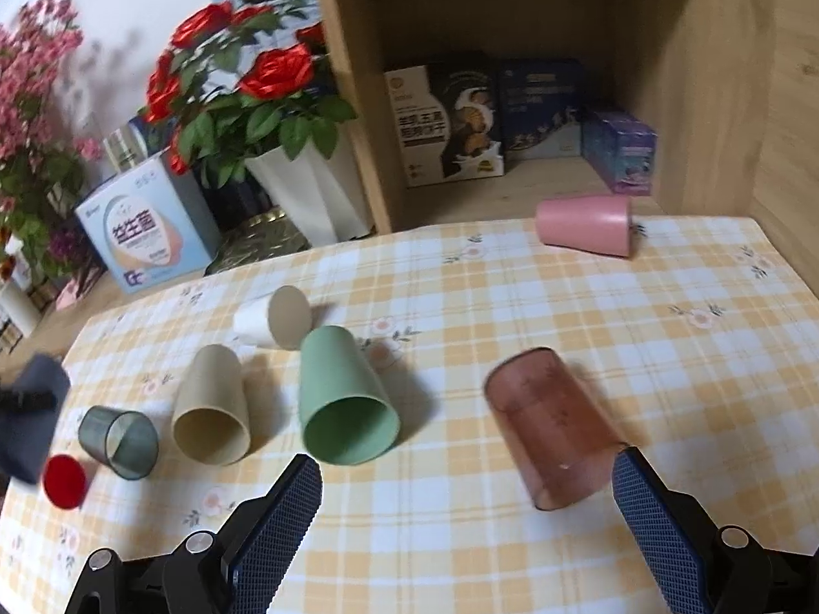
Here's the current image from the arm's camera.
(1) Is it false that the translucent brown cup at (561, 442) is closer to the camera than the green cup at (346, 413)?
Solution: no
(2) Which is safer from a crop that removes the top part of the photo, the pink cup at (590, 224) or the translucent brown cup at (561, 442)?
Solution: the translucent brown cup
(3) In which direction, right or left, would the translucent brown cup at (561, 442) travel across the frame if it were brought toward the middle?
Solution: left
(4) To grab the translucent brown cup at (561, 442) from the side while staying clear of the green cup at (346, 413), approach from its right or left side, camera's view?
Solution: right
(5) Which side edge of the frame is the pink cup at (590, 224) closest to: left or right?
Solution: right
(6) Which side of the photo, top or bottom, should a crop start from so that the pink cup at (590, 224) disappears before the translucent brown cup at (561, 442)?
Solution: top
